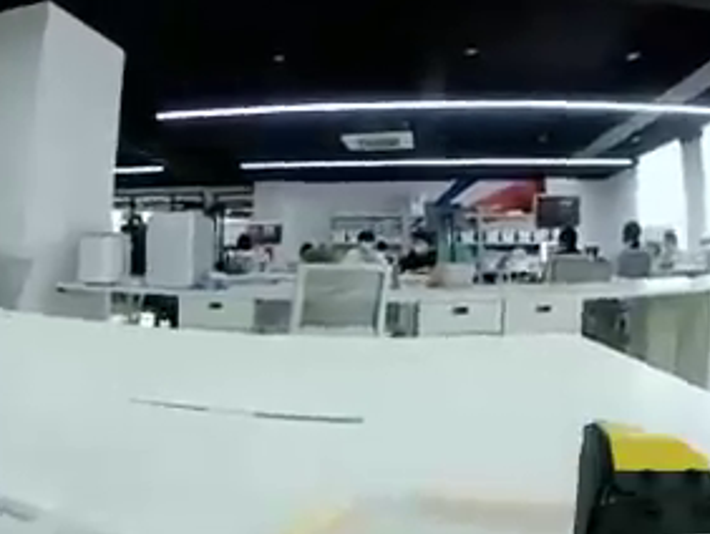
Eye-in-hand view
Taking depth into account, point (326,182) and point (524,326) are 10.7 feet apart.
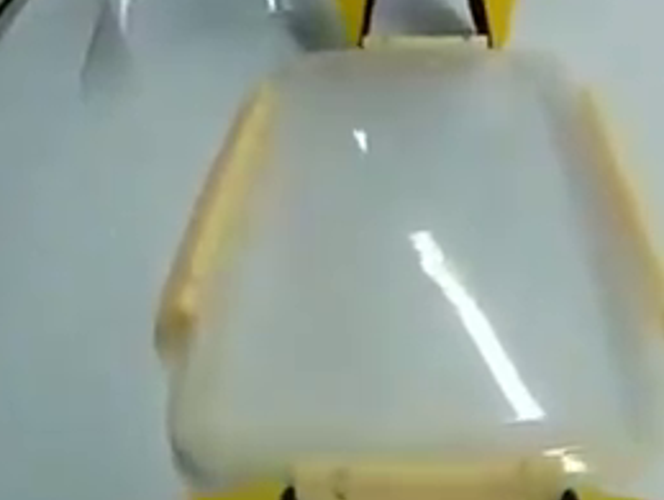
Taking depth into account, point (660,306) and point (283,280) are 0.4 feet apart.
